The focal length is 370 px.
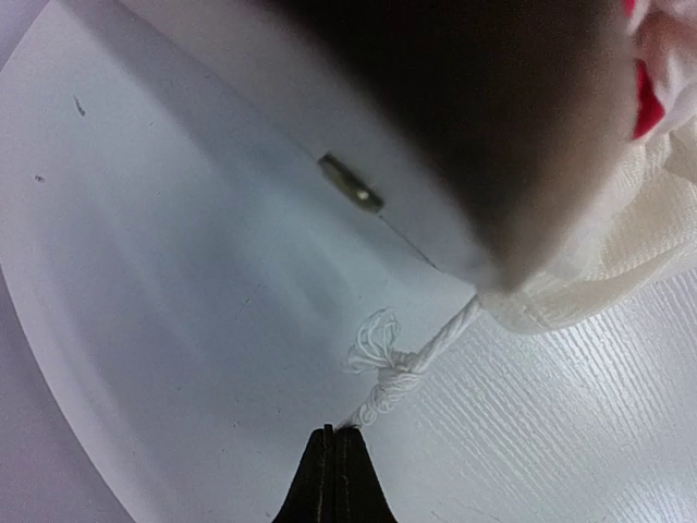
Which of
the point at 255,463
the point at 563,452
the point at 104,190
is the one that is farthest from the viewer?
the point at 104,190

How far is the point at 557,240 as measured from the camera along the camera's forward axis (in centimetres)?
12.1

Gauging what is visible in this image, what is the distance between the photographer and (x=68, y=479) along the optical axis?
18.4 cm

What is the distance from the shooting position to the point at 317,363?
0.517 feet

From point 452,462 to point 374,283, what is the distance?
8.9 centimetres

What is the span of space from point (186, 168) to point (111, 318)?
0.099 m

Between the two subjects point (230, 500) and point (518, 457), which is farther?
point (230, 500)

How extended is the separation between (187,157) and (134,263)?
0.213 feet

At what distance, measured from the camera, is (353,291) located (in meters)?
0.155

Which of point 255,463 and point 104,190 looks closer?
point 255,463

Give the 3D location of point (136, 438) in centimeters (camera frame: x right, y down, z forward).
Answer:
(-12.1, 11.1, 18.3)

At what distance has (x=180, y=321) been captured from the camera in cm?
17.5

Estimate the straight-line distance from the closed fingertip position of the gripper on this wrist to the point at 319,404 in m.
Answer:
0.066

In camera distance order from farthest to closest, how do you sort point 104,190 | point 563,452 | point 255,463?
point 104,190 > point 255,463 > point 563,452

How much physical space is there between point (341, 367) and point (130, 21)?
26.1 centimetres

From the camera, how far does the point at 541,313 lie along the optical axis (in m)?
0.133

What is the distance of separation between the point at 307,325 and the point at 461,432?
82 mm

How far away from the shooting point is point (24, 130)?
0.223 metres

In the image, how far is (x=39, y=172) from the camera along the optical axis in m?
0.212

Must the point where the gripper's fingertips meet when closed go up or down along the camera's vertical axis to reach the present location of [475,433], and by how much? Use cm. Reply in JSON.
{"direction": "down", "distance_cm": 2.4}

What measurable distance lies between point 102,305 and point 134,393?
0.055 m

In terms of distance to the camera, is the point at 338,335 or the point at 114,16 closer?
the point at 338,335

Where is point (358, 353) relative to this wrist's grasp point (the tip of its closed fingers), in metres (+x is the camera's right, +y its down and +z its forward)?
(0.009, -0.011, 0.060)

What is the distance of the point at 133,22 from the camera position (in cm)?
19.5

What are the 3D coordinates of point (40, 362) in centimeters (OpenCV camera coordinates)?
(-22.2, 8.0, 20.8)

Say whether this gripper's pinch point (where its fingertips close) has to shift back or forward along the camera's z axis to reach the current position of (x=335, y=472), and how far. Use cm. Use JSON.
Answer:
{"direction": "back", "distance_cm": 2.1}

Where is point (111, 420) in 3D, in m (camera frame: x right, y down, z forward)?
(-0.142, 0.104, 0.188)
